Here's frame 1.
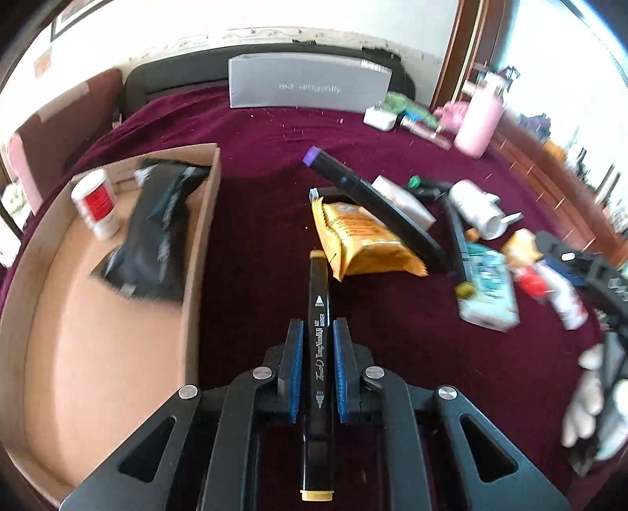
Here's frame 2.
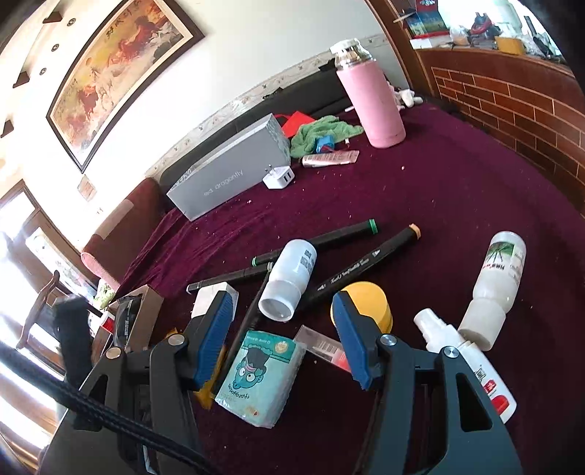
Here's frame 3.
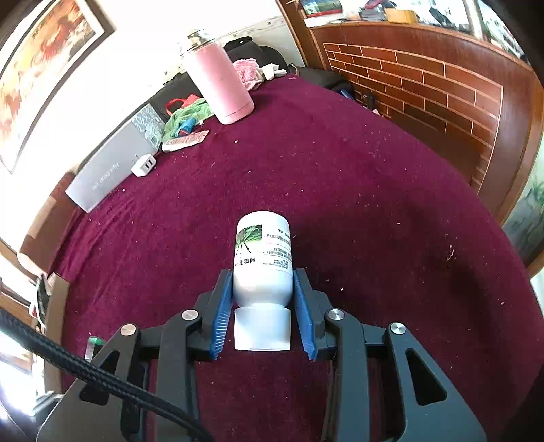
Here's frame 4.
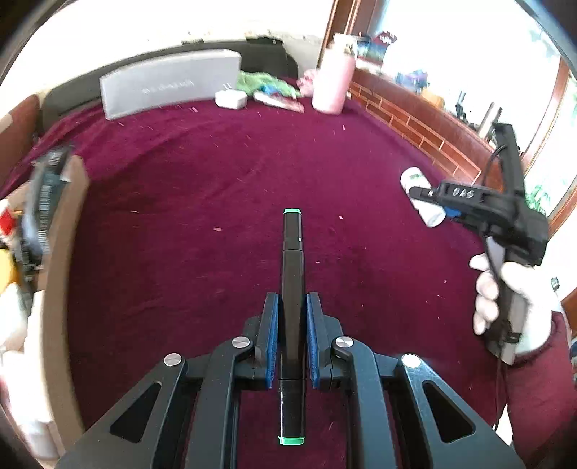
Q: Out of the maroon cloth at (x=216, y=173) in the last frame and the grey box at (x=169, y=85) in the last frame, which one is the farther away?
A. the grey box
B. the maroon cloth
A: A
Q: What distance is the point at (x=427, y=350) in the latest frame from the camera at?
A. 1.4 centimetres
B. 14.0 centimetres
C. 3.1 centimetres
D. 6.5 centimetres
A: B
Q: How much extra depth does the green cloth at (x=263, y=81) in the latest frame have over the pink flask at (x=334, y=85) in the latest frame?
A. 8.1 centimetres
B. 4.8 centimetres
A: A
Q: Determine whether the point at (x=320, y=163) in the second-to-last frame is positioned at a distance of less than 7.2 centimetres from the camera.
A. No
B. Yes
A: A
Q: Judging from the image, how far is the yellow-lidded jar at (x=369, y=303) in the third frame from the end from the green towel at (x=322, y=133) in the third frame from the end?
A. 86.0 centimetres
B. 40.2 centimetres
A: B
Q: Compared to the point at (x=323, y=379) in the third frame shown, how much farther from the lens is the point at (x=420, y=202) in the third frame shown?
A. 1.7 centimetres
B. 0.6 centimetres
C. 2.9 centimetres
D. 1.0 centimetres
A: C
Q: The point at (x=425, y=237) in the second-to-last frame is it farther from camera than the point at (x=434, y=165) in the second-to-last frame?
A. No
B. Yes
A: A
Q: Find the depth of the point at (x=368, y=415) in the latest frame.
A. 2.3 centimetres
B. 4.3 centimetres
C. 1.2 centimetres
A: B
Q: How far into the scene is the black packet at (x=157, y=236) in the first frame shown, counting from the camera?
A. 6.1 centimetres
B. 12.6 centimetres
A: B
